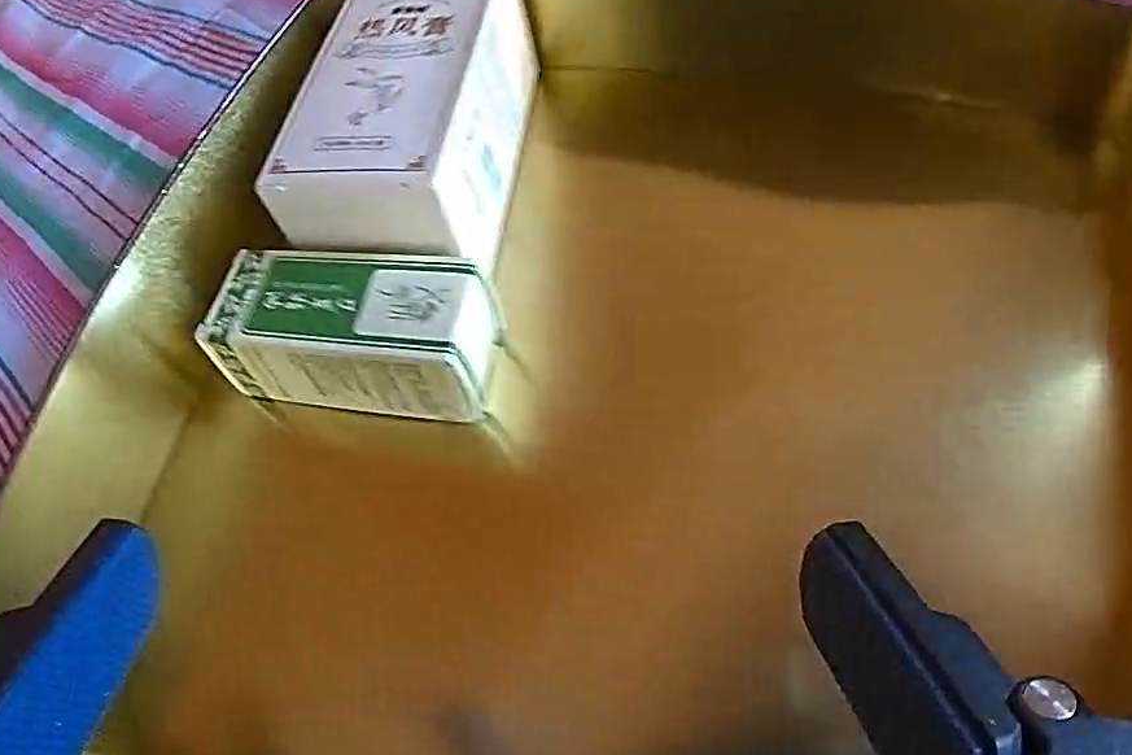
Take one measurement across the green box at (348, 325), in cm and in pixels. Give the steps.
Physical size ≈ 4.1 cm
Endpoints: (339, 409), (357, 257)
Size in the image = √((357 - 339)² + (409 - 257)²) = 153 px
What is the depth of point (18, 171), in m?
0.340
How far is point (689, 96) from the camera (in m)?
0.254
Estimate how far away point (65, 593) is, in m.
0.086
